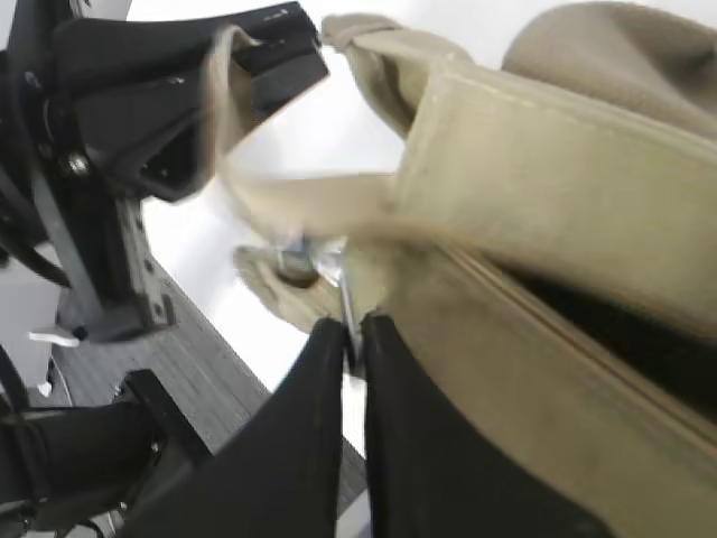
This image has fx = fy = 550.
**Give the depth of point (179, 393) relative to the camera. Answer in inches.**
77.8 inches

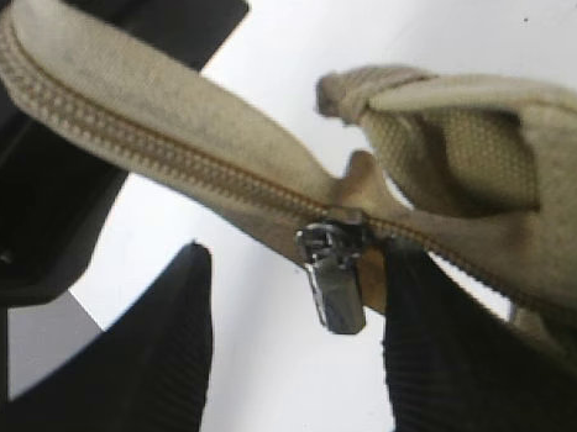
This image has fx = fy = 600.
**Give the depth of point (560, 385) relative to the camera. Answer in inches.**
2.9 inches

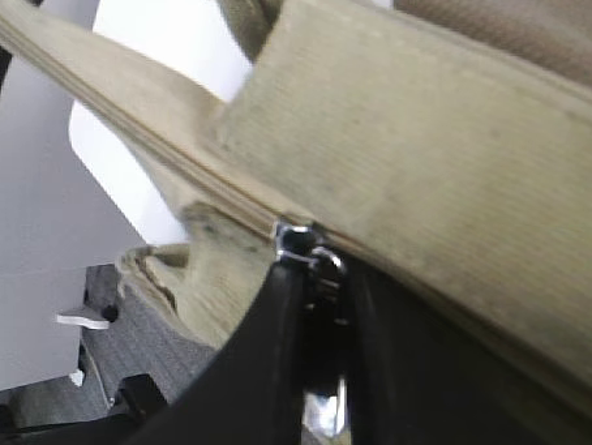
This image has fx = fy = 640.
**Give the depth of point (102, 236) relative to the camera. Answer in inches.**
38.1 inches

